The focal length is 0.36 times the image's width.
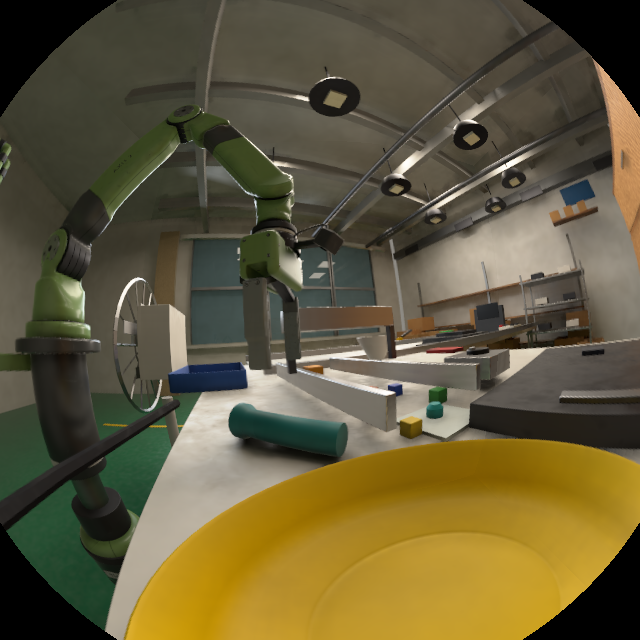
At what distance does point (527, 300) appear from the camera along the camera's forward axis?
304.9 centimetres

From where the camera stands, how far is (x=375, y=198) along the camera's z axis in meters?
3.904

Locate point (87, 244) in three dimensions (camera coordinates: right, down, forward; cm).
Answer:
(-39.5, -12.8, 22.7)

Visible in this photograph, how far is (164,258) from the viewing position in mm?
3888

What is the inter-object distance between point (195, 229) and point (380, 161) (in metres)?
4.142

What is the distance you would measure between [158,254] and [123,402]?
3.029 meters

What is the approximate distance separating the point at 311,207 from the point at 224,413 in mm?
4984

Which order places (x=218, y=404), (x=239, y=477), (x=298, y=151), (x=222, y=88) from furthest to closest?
1. (x=298, y=151)
2. (x=222, y=88)
3. (x=218, y=404)
4. (x=239, y=477)

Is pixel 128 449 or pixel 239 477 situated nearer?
pixel 239 477

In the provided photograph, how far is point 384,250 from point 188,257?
518.2 centimetres

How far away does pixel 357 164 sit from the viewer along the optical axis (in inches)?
134.75

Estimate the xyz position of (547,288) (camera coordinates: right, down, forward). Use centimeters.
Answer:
(410.3, -56.8, 262.2)

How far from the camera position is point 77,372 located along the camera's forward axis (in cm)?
19.2

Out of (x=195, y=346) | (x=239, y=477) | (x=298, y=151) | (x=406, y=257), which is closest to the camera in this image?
(x=239, y=477)

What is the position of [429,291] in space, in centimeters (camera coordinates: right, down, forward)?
(288.1, -75.0, 550.4)

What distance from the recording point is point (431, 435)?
0.753ft

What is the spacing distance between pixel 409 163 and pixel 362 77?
1.660 metres

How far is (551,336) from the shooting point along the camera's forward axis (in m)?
2.578

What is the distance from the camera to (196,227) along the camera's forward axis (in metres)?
4.451

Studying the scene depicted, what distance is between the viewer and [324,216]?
4792 millimetres

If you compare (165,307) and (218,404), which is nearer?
(218,404)

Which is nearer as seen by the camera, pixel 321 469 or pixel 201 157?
pixel 321 469

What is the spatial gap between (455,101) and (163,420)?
5.883 m
